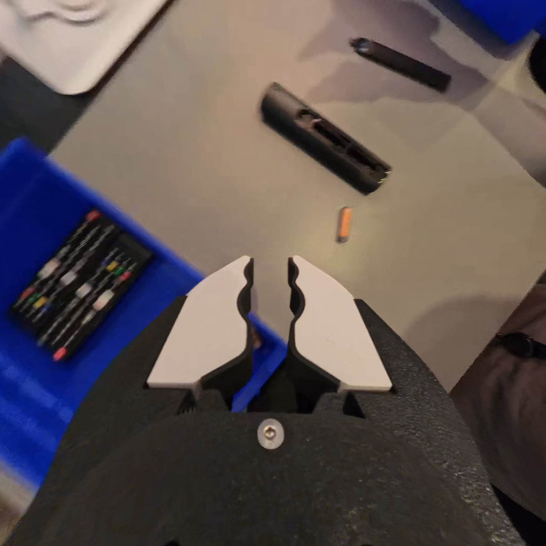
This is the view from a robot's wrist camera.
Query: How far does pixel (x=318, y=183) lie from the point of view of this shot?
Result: 29.0 cm
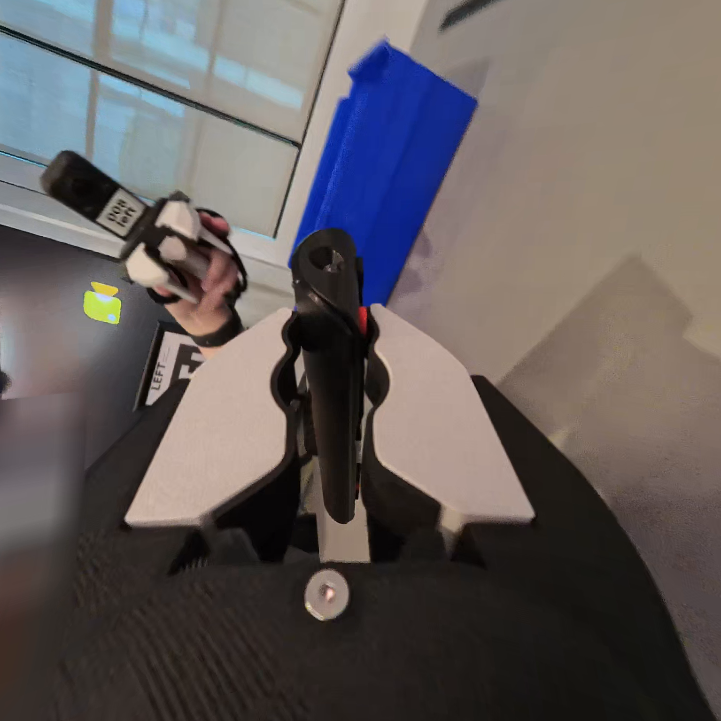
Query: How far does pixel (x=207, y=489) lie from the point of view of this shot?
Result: 6.8 cm
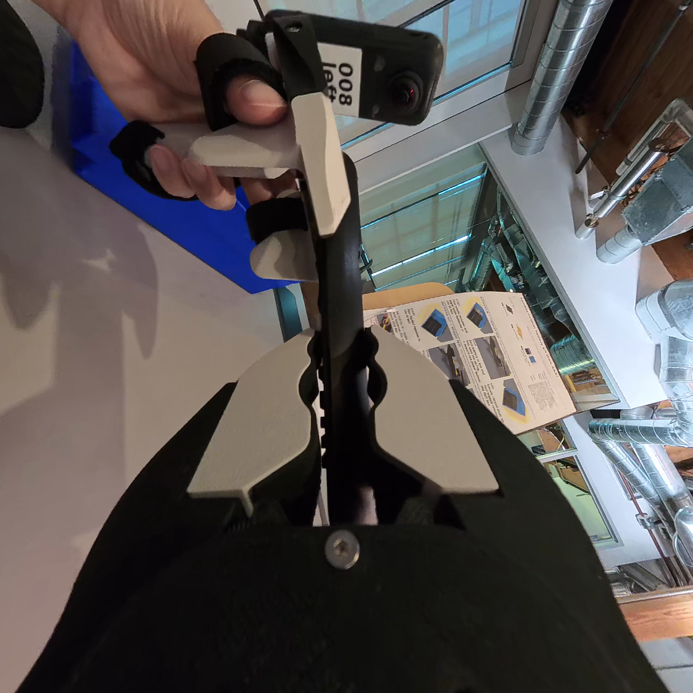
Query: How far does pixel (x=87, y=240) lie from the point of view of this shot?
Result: 24.0 cm
